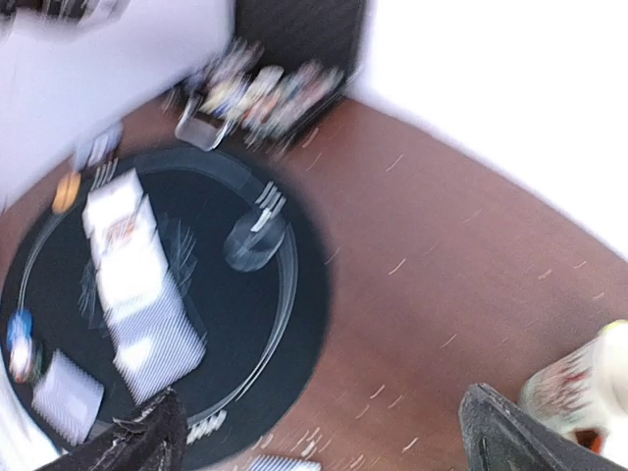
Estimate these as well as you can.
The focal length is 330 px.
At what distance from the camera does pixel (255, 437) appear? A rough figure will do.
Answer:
about 0.29 m
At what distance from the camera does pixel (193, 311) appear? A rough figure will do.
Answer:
about 0.37 m
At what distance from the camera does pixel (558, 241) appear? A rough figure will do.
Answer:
about 0.45 m
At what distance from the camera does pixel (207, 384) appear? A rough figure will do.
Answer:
about 0.32 m
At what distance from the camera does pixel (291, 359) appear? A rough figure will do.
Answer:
about 0.34 m
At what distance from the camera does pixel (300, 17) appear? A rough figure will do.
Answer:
about 0.52 m
